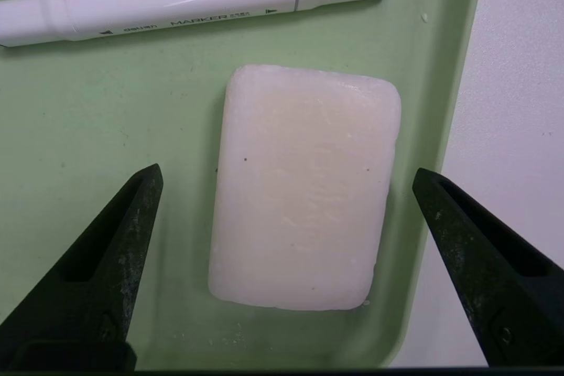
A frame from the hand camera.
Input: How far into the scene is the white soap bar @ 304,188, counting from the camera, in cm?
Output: It's 11.5 cm away.
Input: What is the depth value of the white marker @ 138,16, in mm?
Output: The white marker @ 138,16 sits about 120 mm away.
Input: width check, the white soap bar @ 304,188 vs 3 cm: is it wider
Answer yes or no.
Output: yes
